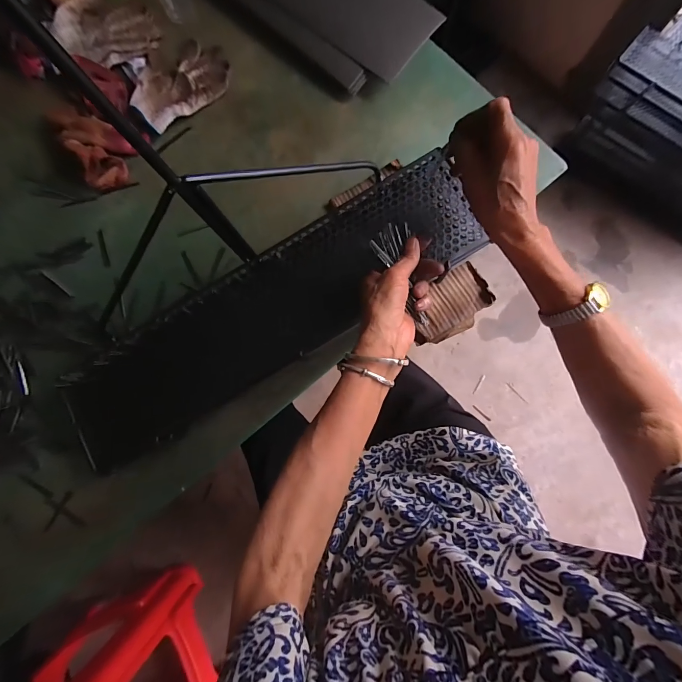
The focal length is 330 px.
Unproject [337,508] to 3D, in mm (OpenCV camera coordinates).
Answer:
(-4, 157, 310)

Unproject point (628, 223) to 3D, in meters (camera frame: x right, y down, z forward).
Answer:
(0.958, -0.391, 1.104)

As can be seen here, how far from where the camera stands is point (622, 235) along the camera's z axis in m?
1.114

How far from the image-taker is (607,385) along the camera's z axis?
0.331 metres

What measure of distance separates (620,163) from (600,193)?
4.84 inches

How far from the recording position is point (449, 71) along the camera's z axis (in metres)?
0.528

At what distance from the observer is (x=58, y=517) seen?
484 millimetres

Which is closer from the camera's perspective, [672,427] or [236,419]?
[672,427]

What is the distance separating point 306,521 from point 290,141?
543 millimetres

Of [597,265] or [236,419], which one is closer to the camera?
[236,419]

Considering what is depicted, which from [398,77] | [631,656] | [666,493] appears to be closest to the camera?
[631,656]

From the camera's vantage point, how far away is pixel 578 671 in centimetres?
15.9

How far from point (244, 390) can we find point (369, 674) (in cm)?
33.4

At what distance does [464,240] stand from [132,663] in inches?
45.09

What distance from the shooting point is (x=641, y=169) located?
1.003 m

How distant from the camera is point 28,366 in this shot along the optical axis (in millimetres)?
512

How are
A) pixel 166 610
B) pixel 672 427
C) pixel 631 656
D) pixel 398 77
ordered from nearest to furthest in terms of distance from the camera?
pixel 631 656 → pixel 672 427 → pixel 398 77 → pixel 166 610

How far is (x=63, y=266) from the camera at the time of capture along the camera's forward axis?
0.512 meters

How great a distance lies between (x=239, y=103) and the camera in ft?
1.785

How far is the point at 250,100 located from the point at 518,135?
447 mm

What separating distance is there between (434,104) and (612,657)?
0.643 m

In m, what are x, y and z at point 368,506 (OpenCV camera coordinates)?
(0.034, 0.204, 0.408)

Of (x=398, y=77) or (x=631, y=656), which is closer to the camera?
(x=631, y=656)
